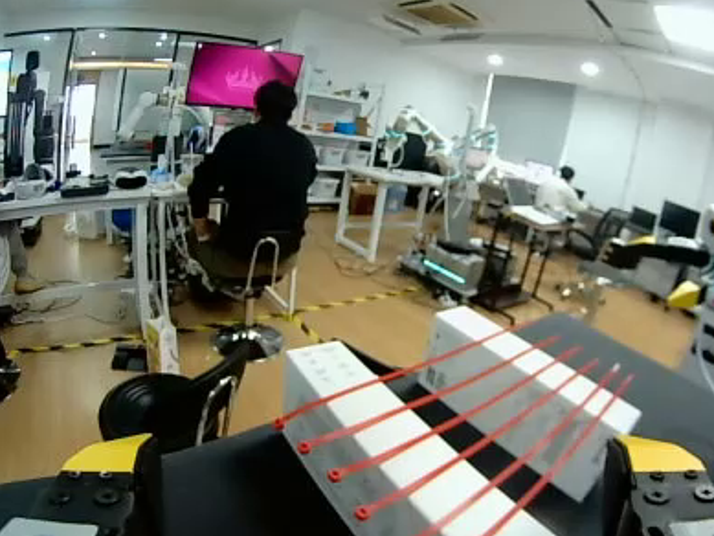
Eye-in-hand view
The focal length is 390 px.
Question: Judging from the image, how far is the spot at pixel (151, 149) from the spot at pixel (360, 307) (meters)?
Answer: 2.12 m

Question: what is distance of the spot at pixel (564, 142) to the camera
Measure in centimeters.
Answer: It's 490 cm away.

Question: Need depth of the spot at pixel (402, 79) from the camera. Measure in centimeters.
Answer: 503 cm, roughly.

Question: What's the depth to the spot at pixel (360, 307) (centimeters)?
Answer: Roughly 250 cm from the viewpoint.

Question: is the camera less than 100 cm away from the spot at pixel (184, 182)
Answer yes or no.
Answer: No.

